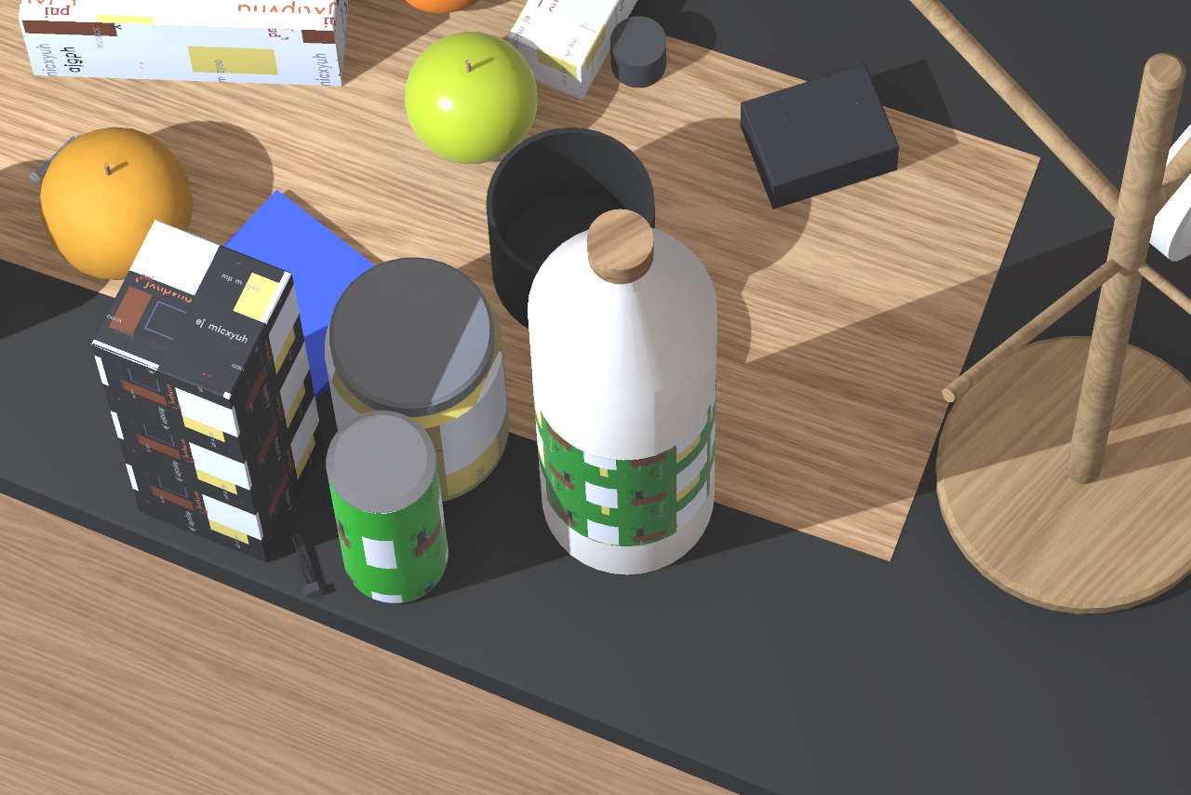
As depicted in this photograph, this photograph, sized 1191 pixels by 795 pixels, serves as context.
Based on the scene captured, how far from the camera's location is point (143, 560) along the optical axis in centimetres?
329.7

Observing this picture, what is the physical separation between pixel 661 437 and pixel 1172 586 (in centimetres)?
30.7

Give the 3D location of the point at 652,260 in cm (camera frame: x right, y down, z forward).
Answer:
(2.6, -6.2, 217.4)

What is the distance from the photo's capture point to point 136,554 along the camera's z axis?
3.299 meters

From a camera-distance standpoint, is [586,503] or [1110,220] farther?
[1110,220]

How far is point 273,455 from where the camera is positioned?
7.758 feet

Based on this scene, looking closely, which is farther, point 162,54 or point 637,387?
point 162,54

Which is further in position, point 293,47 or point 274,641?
point 274,641

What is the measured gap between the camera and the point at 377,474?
231.1cm

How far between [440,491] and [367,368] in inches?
2.88

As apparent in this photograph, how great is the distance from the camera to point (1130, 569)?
7.920 feet

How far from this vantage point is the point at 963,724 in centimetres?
239.9

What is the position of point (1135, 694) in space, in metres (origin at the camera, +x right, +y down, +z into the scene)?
(0.270, 0.148, 2.403)

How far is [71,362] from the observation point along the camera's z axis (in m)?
2.483

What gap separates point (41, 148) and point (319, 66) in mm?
153

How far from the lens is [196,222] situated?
2511 millimetres

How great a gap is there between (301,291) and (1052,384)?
389 millimetres
